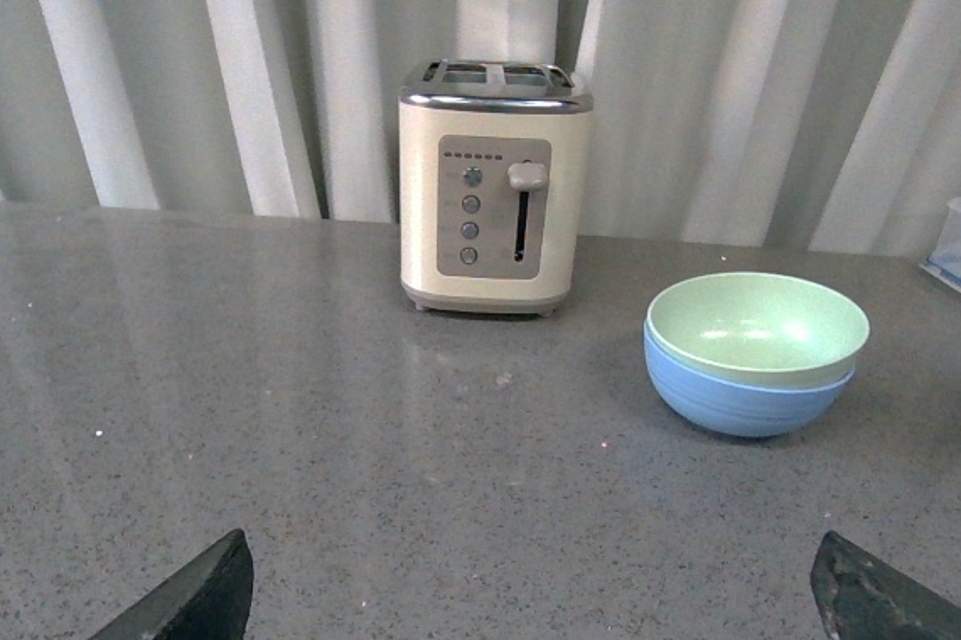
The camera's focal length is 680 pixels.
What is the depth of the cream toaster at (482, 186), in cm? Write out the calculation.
Physical size ≈ 14.2 cm
Opposite edges: (402, 183), (582, 190)
Size in the image = √((582 − 402)² + (190 − 183)²) = 180 px
Distance = focal length × physical size / size in the image = 680 × 14.2 / 180 = 53.6 cm
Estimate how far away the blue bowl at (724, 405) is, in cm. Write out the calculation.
Physical size ≈ 10.9 cm
Opposite edges: (648, 370), (823, 410)
Size in the image = √((823 − 648)² + (410 − 370)²) = 180 px
Distance = focal length × physical size / size in the image = 680 × 10.9 / 180 = 41.2 cm
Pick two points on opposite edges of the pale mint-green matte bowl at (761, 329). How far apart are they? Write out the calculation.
Physical size ≈ 13.4 cm
Opposite edges: (647, 315), (863, 342)
Size in the image = √((863 − 647)² + (342 − 315)²) = 218 px
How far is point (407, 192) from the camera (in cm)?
53.8
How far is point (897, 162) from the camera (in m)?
0.714
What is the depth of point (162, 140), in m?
0.782
